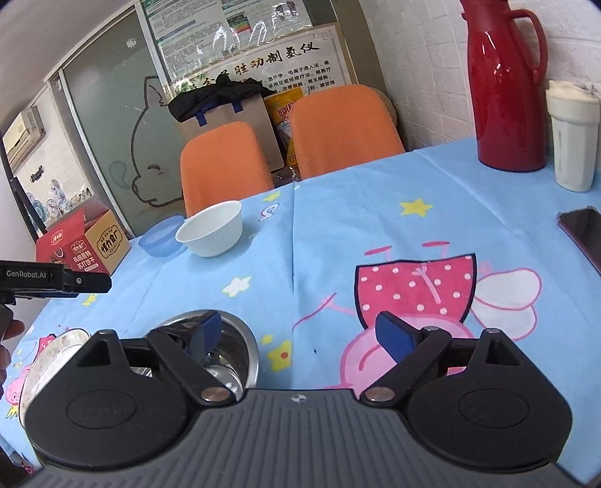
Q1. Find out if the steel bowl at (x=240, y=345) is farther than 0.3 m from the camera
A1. no

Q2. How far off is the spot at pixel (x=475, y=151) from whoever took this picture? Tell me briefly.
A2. 0.437 m, roughly.

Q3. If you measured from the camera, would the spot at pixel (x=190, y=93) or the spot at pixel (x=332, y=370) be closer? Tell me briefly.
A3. The closer one is the spot at pixel (x=332, y=370).

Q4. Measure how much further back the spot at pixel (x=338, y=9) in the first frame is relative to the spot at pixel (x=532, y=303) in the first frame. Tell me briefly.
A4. 0.817 m.

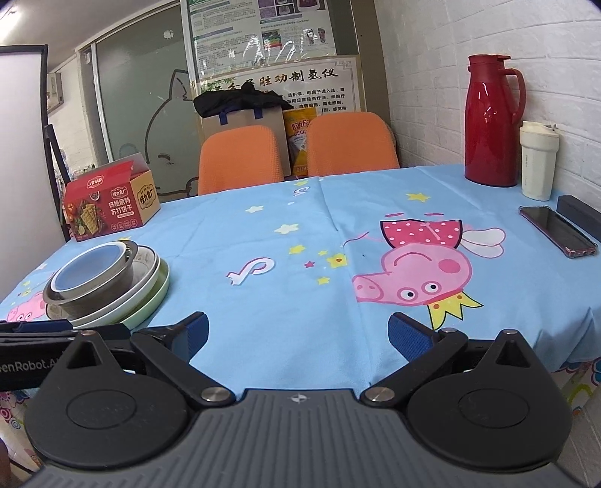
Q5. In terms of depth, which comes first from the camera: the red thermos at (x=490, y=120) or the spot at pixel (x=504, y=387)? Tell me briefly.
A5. The spot at pixel (x=504, y=387) is nearer.

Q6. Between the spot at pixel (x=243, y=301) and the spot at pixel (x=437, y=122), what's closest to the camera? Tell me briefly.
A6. Pretty sure it's the spot at pixel (x=243, y=301).

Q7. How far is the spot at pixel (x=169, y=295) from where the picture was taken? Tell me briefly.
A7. 0.304 m, roughly.

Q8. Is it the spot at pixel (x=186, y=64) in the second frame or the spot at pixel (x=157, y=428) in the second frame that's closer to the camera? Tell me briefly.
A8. the spot at pixel (x=157, y=428) in the second frame

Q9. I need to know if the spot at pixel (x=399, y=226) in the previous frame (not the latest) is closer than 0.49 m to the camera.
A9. yes

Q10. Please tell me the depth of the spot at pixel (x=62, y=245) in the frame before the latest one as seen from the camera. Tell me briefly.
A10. Close to 0.442 m.

